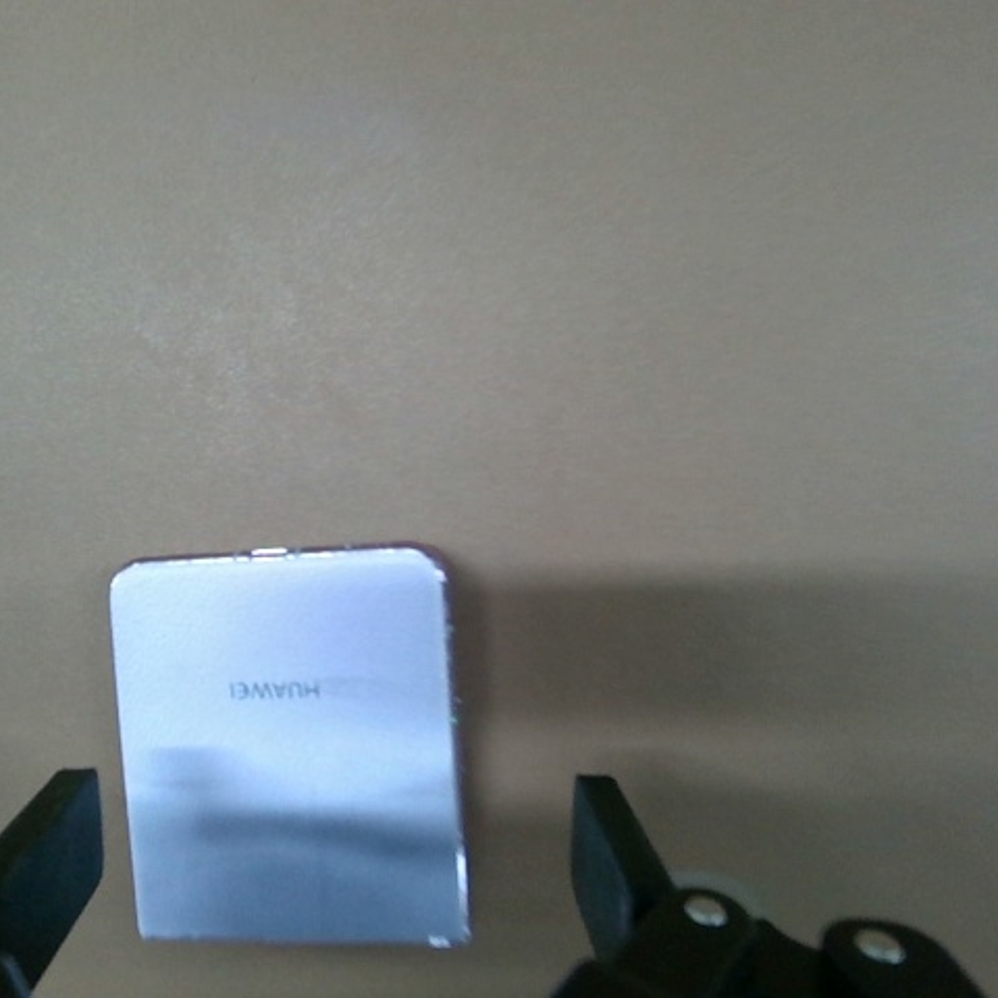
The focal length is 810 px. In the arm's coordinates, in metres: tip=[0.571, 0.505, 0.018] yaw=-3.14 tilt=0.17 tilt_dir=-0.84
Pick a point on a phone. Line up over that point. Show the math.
Phone: at (292, 737)
Where the gripper would land: (354, 776)
Offset right in the picture ≈ -0.014 m
Offset up in the picture ≈ 0.008 m
Picture right, in the arm's axes = (cos(yaw), sin(yaw)) = (cos(-3.14), sin(-3.14)) = (-1.000, -0.002)
Picture up, in the arm's axes = (-sin(yaw), cos(yaw)) = (0.002, -1.000)
Move = offset right × picture right + offset up × picture up = -0.014 × (-1.000, -0.002) + 0.008 × (0.002, -1.000) = (0.014, -0.008) m
Goal = tip + move = (0.571, 0.505) + (0.014, -0.008) = (0.585, 0.497) m
Distance to move = √(0.014² + (-0.008)²) = 0.016 m
Already lined up (within 0.02 m)? 0.016 < 0.02, so yes
